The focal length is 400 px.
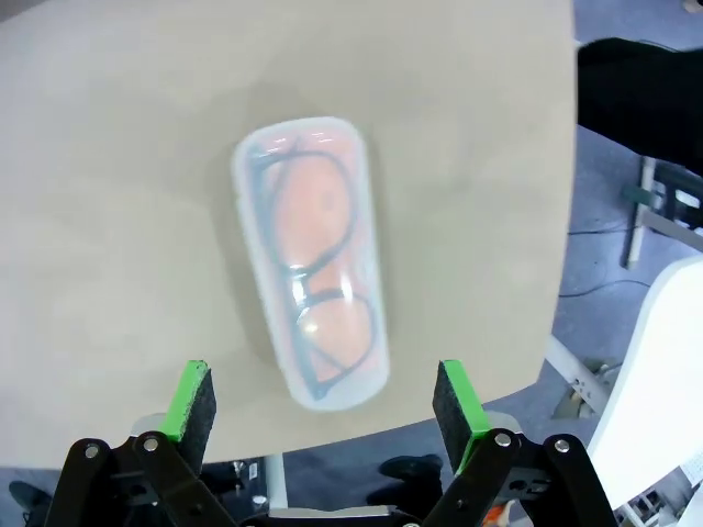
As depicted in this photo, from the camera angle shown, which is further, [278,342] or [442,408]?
[278,342]

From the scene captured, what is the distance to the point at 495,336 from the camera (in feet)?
0.896

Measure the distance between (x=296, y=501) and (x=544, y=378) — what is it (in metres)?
1.291

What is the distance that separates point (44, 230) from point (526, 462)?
247mm

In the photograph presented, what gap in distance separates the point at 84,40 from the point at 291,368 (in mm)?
215

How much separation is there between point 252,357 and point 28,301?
153 mm

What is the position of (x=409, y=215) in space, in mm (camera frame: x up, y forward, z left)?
(31, 220, -32)

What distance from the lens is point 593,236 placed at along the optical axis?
55.09 inches

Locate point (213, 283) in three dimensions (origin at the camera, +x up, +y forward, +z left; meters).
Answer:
(-0.007, 0.212, 0.077)

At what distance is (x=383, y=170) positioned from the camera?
206mm

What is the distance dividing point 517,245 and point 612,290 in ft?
5.581

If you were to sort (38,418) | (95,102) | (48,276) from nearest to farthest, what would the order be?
(95,102)
(48,276)
(38,418)

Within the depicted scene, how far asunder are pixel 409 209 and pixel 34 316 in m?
0.243

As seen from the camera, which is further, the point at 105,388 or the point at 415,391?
the point at 415,391

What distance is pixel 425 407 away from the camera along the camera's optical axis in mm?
288

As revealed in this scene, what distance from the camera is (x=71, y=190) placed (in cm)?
17.2

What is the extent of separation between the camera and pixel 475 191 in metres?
0.222

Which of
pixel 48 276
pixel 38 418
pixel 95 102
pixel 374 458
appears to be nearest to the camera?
pixel 95 102

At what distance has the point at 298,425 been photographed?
26.7 centimetres

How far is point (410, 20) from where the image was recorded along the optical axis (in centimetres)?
17.5

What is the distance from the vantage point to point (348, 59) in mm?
178

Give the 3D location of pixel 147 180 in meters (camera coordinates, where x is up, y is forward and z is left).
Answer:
(0.047, 0.181, 0.105)

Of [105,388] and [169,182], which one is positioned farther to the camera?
[105,388]
